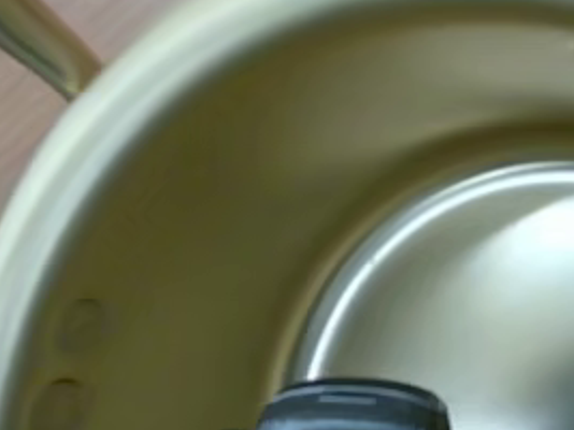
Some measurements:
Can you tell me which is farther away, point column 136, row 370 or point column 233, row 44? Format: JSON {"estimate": "point column 136, row 370"}
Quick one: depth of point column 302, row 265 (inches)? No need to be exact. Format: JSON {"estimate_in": 7}
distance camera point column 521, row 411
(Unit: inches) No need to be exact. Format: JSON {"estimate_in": 6}
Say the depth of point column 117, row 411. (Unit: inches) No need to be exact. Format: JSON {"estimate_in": 6}
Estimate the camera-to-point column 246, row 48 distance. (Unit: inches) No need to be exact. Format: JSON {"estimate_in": 5}
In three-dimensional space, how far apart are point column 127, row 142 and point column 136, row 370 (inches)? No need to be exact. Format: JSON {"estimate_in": 2}
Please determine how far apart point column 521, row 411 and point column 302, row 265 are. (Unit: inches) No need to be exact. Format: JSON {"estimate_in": 2}
